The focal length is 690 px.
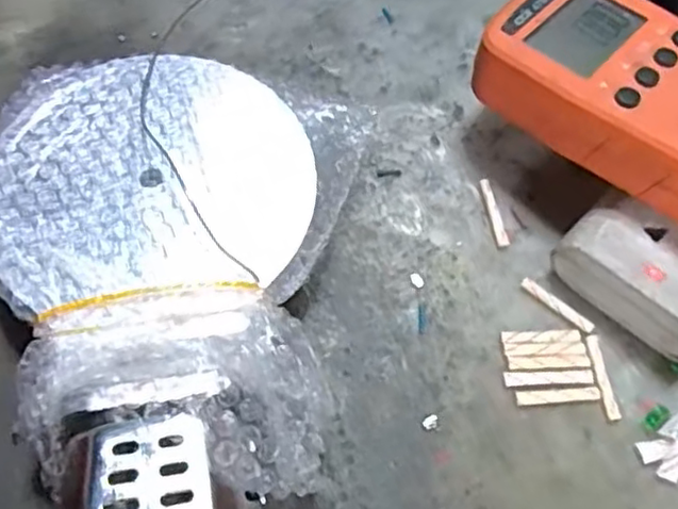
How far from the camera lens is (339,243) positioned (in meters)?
0.277

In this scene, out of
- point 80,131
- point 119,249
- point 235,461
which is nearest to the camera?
point 235,461

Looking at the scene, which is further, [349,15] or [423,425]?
[349,15]

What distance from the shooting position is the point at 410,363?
0.844 feet

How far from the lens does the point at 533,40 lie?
257 mm

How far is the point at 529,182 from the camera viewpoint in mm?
297

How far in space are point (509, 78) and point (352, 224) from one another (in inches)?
3.27

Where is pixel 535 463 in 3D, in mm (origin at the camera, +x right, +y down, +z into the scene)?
(67, 71, 246)

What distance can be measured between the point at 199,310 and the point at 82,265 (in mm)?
42

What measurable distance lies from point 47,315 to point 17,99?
9.4cm

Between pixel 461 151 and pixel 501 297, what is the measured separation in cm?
6.9

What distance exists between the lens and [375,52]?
0.321 meters

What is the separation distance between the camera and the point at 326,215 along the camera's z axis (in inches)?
9.79

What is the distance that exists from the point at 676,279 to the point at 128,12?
26.2 cm

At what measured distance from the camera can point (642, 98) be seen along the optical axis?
0.242m

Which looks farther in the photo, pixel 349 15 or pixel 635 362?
pixel 349 15

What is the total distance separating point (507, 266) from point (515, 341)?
0.032 m

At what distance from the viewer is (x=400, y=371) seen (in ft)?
0.839

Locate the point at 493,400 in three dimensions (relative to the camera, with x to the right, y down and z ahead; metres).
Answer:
(0.055, 0.052, 0.254)

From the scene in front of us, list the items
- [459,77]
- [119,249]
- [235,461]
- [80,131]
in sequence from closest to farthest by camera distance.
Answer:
[235,461] → [119,249] → [80,131] → [459,77]

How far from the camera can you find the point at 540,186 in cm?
29.6

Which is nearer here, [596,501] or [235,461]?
[235,461]

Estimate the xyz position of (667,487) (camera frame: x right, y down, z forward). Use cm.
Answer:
(11.2, 7.8, 24.6)
